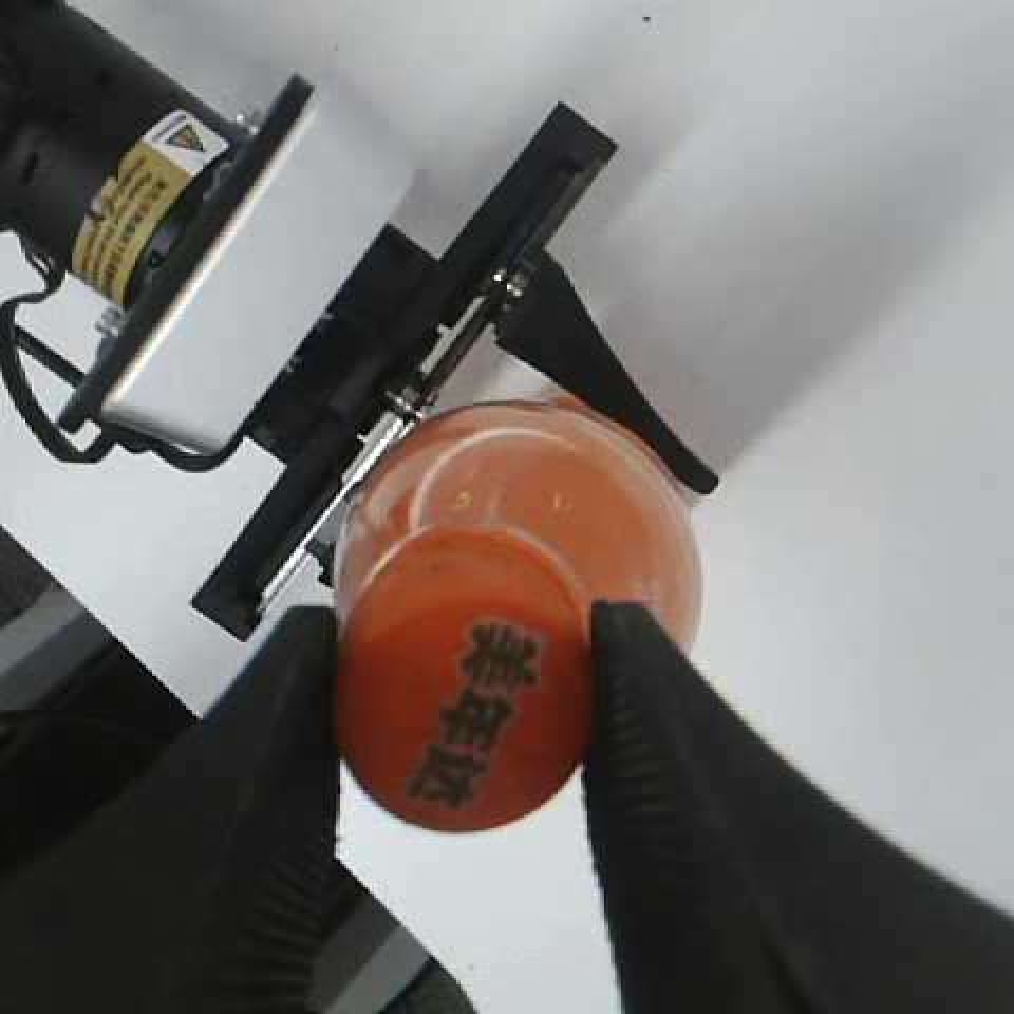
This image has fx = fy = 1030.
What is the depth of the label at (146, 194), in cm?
24.6
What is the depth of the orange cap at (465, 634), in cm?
11.0
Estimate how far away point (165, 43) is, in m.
0.355
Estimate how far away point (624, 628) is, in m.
0.109
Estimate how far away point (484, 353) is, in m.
0.343
